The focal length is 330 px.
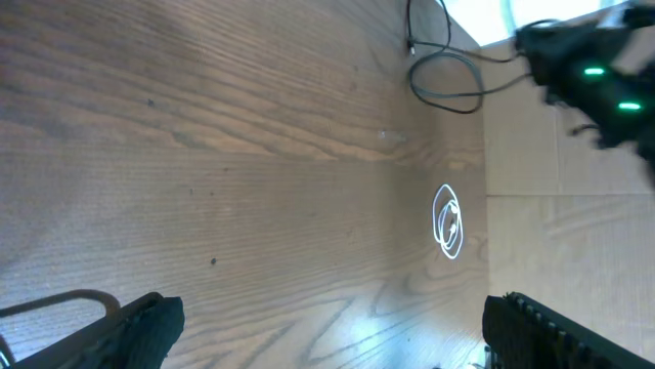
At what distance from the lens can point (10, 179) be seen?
0.627 feet

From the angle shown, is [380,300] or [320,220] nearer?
[320,220]

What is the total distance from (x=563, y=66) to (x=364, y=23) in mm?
262

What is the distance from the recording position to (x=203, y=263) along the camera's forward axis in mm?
281

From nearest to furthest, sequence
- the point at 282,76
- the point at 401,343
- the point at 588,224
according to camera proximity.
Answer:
the point at 282,76 → the point at 401,343 → the point at 588,224

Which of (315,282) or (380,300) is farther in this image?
(380,300)

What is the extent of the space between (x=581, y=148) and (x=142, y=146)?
908 mm

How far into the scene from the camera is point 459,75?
78.6 centimetres

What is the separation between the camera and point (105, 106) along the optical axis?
0.229 m

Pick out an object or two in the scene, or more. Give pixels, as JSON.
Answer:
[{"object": "coiled white cable", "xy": [448, 217]}]

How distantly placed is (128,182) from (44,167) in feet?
0.157

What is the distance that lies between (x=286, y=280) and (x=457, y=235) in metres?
0.515

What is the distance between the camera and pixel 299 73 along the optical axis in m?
0.376

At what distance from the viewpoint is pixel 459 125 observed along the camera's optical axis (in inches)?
30.52

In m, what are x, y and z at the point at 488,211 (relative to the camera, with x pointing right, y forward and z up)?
(0.436, 0.915, -0.071)

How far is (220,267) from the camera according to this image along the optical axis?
293mm

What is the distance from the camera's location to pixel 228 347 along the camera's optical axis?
0.297 m

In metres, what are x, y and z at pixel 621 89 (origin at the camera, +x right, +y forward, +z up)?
(0.300, 0.338, 0.099)
